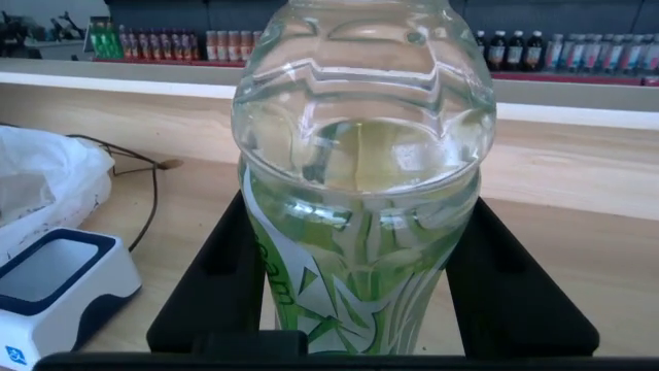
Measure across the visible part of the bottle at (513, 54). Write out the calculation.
Physical size ≈ 17.4 cm
Opposite edges: (511, 70), (518, 31)
Size in the image = √((518 - 511)² + (70 - 31)²) = 40 px
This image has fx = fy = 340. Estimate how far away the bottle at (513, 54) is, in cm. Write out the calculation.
Depth = focal length · physical size / size in the image = 340 · 17.4 / 40 = 147.9 cm
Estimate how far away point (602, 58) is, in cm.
144.0
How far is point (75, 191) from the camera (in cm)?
45.0
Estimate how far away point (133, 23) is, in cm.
201.1
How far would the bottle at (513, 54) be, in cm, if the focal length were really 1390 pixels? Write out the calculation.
Depth = focal length · physical size / size in the image = 1390 · 17.4 / 40 = 604.6 cm
